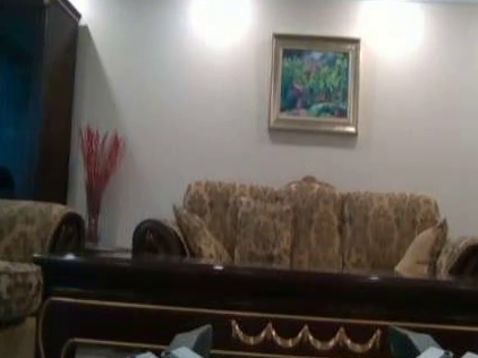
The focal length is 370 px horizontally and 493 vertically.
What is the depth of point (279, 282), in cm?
110.4
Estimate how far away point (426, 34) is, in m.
3.28
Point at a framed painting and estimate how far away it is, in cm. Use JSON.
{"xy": [314, 84], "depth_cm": 326.1}
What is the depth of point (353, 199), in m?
2.93
